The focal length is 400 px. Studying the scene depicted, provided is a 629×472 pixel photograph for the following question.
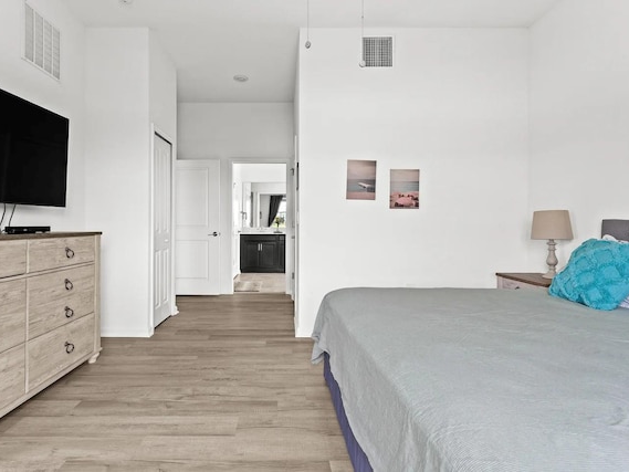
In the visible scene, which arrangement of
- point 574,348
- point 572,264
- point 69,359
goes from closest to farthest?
point 574,348 < point 572,264 < point 69,359

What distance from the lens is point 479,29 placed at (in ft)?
12.0

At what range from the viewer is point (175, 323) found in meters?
4.26

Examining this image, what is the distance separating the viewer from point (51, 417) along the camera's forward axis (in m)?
2.19

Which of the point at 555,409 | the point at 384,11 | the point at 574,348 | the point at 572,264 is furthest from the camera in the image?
the point at 384,11

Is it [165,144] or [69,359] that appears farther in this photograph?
[165,144]

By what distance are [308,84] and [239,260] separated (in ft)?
19.2

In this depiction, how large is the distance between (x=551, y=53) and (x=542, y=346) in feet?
10.2

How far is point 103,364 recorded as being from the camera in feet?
9.90

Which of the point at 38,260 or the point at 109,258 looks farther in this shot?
the point at 109,258

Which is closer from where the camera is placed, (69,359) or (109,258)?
(69,359)

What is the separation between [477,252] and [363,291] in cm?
181

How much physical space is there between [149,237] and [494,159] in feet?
10.8

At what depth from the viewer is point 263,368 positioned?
2910 millimetres

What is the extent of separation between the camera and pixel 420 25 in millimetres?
3621

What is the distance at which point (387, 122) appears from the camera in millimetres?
3668

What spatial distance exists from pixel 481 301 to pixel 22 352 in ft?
8.09

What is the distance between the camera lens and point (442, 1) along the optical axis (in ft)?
10.6

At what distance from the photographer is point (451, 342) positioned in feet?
4.37

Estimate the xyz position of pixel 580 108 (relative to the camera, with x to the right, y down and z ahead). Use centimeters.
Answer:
(204, -97, 301)

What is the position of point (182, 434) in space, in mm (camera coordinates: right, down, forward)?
(-658, 997, 2008)

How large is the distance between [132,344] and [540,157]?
13.0 feet

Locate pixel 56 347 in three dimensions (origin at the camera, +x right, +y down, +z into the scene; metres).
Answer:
(-1.58, 0.68, 2.47)
